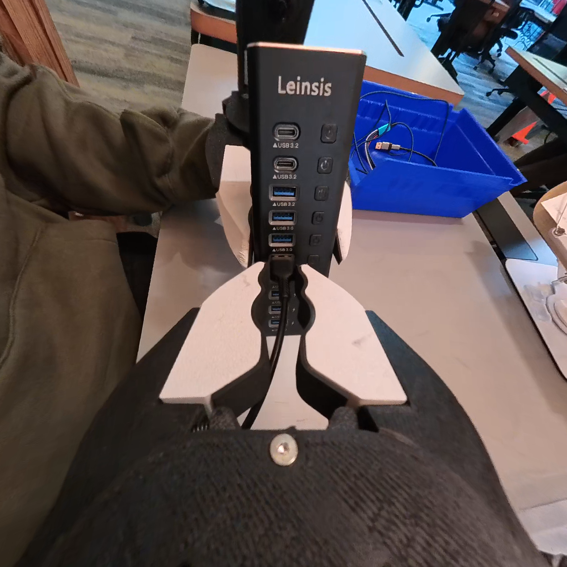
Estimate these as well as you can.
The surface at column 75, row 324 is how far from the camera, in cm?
20.8 cm.
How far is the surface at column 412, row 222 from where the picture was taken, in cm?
43.3 cm.
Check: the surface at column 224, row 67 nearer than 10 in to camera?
No.
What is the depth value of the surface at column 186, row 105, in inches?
16.5 in.
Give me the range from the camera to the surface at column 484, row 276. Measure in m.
0.413 m.
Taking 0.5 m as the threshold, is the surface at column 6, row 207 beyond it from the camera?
No.
